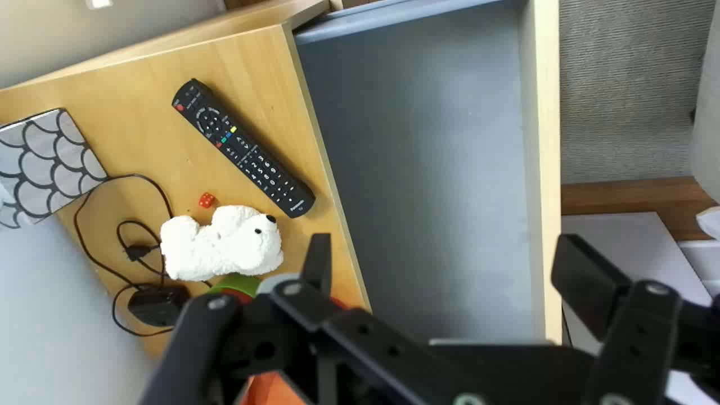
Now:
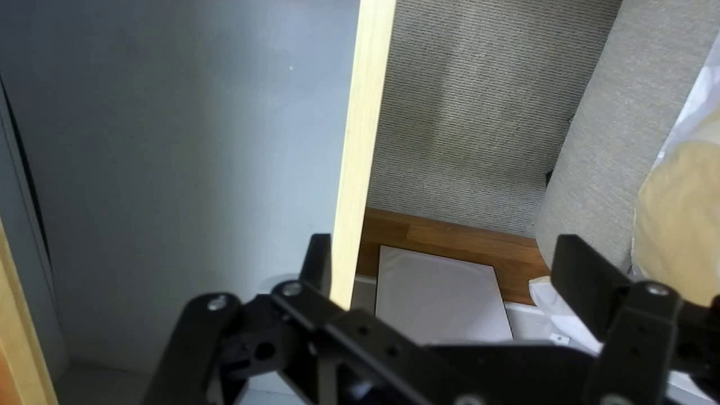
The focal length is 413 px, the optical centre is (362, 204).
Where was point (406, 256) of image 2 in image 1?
[565, 221]
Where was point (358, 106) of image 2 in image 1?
[543, 135]
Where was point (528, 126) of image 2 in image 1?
[659, 75]
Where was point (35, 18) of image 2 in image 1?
hidden
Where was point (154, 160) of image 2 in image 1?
[387, 195]
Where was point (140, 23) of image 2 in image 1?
[369, 115]
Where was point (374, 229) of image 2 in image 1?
hidden
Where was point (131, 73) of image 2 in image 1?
[367, 146]
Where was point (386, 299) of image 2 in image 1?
hidden
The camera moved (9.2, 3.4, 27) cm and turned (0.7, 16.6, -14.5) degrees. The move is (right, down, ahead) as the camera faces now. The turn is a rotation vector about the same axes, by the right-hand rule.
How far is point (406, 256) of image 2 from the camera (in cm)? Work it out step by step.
Match in image 1: (565, 221)
Lens distortion: small
With the camera's turn undone = (565, 221) rotated by (-0.7, -16.6, 14.5) degrees = (423, 256)
Parallax in x = 423 - 406 = 17 px
Pixels from centre = 423 - 362 = 61 px
Depth = (focal length · move right - pixels from centre · move ahead) / parallax = (413 · 9.2 - 61 · 27) / 17 = (3799.6 - 1647) / 17 = 2152.6 / 17 = 126.6 cm
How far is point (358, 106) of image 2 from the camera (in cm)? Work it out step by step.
Match in image 1: (543, 135)
Lens distortion: small
With the camera's turn undone = (543, 135) rotated by (-0.7, -16.6, 14.5) degrees = (424, 175)
Parallax in y = 175 - 106 = 69 px
Pixels from centre = 175 - 204 = -29 px
Depth = (focal length · move down - pixels from centre · move ahead) / parallax = (413 · 3.4 - (-29) · 27) / 69 = (1404.2 - (-783)) / 69 = 2187.2 / 69 = 31.7 cm
